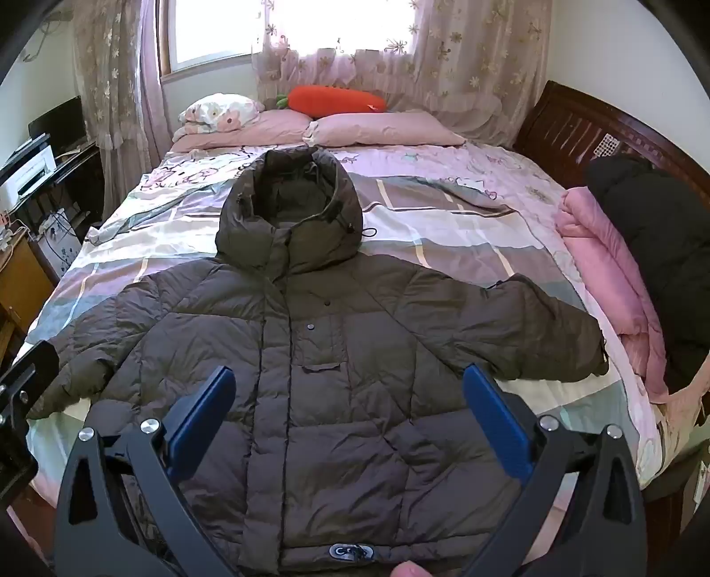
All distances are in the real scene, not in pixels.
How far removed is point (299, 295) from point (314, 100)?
1134 mm

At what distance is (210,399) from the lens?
0.084 metres

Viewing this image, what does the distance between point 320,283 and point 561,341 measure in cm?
43.7

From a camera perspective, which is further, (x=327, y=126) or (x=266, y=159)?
(x=327, y=126)

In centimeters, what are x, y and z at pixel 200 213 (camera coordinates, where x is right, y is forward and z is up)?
(-38.9, 61.3, 20.4)

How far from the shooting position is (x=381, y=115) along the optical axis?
1064mm

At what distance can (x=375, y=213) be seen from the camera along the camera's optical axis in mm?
636

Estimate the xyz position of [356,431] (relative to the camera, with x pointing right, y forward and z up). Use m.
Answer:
(0.007, 0.298, -0.166)

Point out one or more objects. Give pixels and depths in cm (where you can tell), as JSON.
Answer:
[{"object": "pink quilt", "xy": [621, 284]}, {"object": "hem badge", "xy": [351, 551]}, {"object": "dark garment", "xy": [657, 249]}, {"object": "bed", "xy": [466, 231], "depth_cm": 61.6}]

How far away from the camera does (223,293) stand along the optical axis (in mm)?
422

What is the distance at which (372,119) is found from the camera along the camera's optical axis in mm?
1021

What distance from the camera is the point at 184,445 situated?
61mm

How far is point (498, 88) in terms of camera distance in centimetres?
104.1

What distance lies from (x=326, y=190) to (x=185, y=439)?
56.7 centimetres

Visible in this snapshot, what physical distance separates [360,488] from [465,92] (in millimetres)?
1663

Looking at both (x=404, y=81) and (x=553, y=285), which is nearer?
(x=553, y=285)

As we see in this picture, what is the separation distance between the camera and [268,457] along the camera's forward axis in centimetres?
26.0

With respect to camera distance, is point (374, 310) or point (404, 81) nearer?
point (374, 310)
